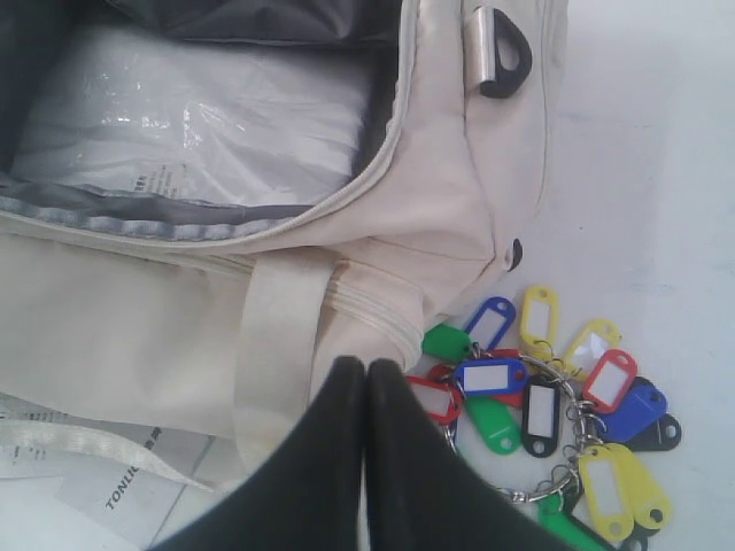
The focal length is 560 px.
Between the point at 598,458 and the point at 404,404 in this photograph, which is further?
the point at 598,458

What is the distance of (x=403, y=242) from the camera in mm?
260

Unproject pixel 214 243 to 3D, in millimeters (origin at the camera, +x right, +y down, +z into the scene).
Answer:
(-69, -4, 256)

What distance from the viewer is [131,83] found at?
15.57 inches

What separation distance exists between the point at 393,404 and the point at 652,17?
1.778 feet

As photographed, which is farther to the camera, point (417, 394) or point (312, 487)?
point (417, 394)

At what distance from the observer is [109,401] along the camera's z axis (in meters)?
0.310

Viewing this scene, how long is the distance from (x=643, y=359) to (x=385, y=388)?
0.316 metres

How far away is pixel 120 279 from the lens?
0.293 meters

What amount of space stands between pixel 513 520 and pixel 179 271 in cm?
25.8

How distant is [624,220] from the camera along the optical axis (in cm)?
41.2

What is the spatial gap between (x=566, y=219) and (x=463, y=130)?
0.180 metres

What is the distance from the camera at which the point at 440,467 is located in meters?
0.078

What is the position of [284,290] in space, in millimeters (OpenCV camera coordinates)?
(-38, 18, 264)

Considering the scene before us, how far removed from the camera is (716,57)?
1.587ft

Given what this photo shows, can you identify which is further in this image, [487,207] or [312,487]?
[487,207]

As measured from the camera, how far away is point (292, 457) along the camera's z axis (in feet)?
0.258

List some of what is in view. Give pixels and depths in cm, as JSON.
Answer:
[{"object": "key tags", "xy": [539, 396], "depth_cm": 34.8}]
